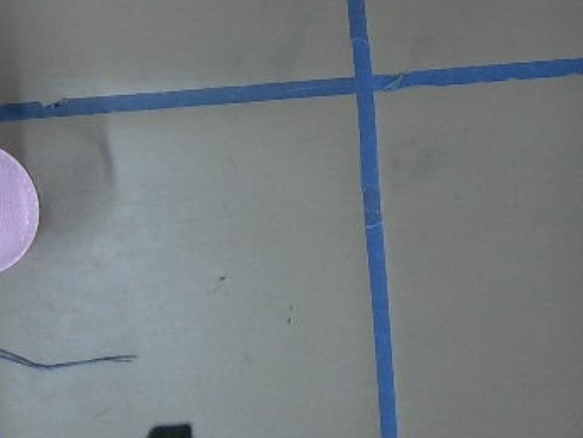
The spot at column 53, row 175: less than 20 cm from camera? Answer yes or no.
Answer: No.
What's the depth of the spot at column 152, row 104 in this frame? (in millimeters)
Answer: 470 mm or so.
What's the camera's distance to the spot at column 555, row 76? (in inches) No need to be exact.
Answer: Depth: 17 in.
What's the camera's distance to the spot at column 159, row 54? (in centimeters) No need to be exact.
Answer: The depth is 46 cm.
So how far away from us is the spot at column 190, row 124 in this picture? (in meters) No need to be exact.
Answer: Looks like 0.47 m.
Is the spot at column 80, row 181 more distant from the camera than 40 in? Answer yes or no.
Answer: No.
